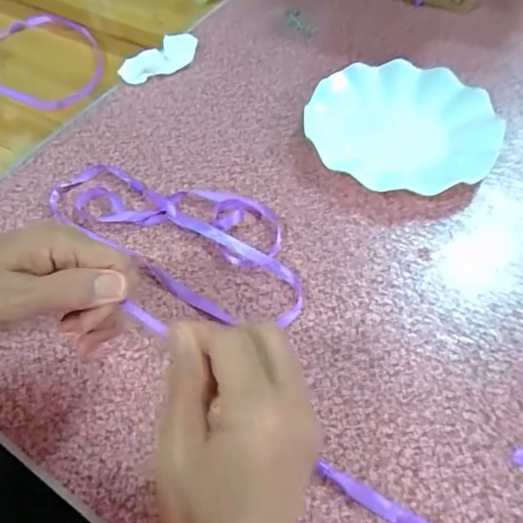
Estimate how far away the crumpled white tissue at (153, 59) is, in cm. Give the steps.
Opposite edges: (125, 82), (196, 38)
Real span ≈ 10.0 cm
Apparent span = √((196 − 125)² + (82 − 38)²) = 84 px
Focal length ≈ 450 px
Distance from the camera = focal length × real span ÷ apparent span = 450 × 10.0 ÷ 84 = 53.6 cm
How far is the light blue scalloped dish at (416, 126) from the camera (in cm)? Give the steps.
Opposite edges: (303, 126), (505, 126)
Real span ≈ 20.3 cm
Apparent span = 505 − 303 = 202 px
Distance from the camera = focal length × real span ÷ apparent span = 450 × 20.3 ÷ 202 = 45.2 cm
